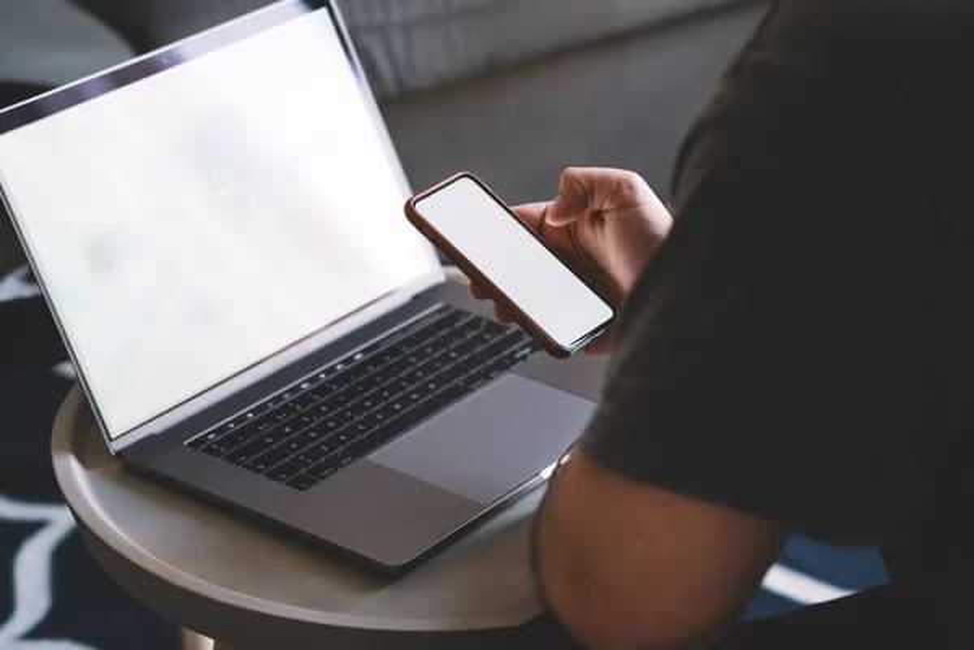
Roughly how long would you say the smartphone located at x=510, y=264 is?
about 14.4 cm
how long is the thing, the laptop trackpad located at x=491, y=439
about 14.5 cm
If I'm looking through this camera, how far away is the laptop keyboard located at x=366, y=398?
about 120.9 cm
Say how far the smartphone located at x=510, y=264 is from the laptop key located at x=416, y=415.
about 11.6 cm
